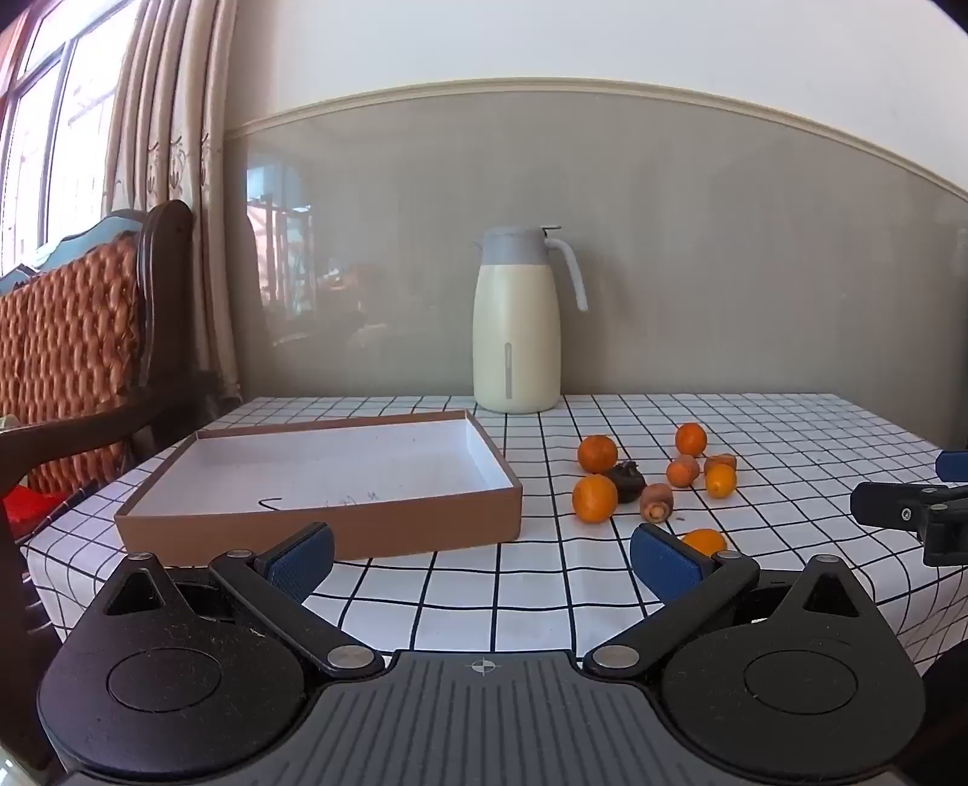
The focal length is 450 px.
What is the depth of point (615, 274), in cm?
72.8
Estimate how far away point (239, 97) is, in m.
0.68
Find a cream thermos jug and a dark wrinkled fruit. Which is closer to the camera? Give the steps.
Cream thermos jug: at (516, 320), depth ≈ 62.5 cm
Dark wrinkled fruit: at (625, 477), depth ≈ 39.4 cm
Depths: 39.4 < 62.5
Answer: dark wrinkled fruit
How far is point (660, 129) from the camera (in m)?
0.64
